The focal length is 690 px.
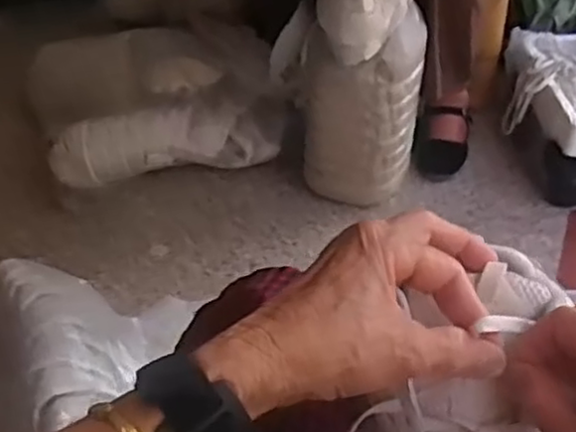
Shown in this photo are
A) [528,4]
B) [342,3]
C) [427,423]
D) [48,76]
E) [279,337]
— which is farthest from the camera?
[528,4]

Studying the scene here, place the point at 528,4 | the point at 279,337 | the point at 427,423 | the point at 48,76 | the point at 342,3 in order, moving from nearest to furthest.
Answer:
the point at 279,337
the point at 427,423
the point at 342,3
the point at 48,76
the point at 528,4

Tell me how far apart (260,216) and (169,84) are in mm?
290

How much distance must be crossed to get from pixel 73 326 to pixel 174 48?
72.7 centimetres

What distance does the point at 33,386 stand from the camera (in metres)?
0.773

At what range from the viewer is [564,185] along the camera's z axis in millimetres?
1175

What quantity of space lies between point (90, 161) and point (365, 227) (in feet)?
3.229

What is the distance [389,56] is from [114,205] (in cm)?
55.4

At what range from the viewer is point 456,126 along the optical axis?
1312 mm

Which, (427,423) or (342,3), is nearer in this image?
(427,423)

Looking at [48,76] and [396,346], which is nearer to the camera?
[396,346]

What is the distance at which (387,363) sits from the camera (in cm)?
29.1

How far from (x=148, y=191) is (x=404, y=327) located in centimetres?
103.9

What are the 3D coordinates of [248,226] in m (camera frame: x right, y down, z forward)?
(-0.069, 0.022, 1.210)

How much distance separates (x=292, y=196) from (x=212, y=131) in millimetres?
188

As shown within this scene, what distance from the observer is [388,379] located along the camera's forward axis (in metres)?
0.296

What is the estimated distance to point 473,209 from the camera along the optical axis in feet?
4.092

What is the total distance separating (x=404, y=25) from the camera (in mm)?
1084

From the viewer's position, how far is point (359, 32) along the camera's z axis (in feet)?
3.239

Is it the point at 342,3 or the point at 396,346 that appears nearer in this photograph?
the point at 396,346

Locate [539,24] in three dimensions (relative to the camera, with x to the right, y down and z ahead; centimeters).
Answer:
(50.2, -37.7, 142.1)

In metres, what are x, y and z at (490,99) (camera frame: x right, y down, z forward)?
(0.425, -0.239, 1.481)

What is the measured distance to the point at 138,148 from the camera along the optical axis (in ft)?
4.098
